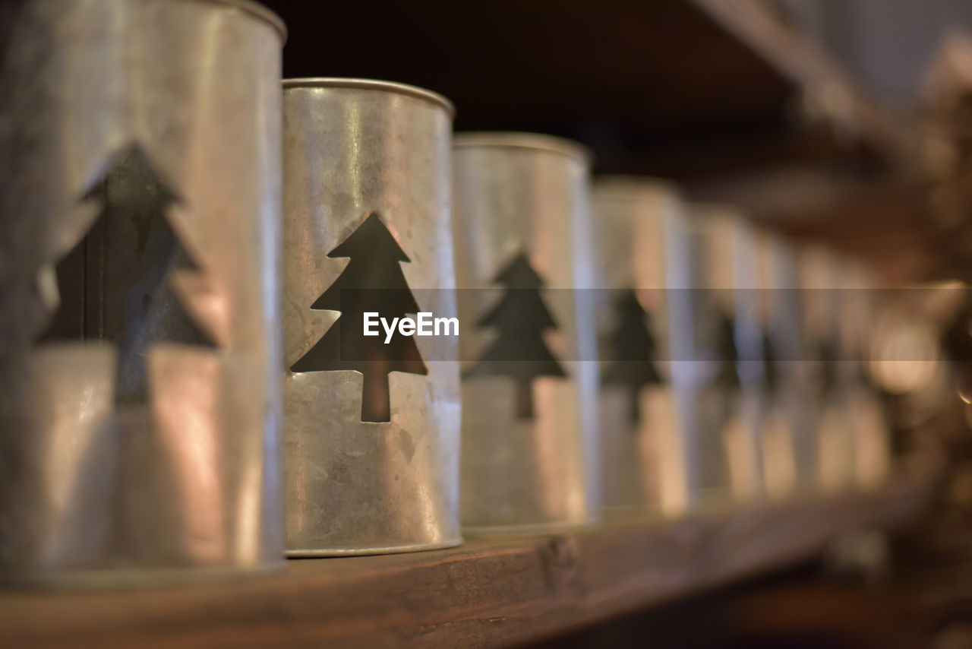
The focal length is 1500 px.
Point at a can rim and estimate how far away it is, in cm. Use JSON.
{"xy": [370, 87], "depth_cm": 47.2}
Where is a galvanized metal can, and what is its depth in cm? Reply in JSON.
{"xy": [346, 277], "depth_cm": 46.5}
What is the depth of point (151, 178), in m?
0.402
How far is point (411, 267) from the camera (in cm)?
47.6
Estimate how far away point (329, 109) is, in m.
0.469
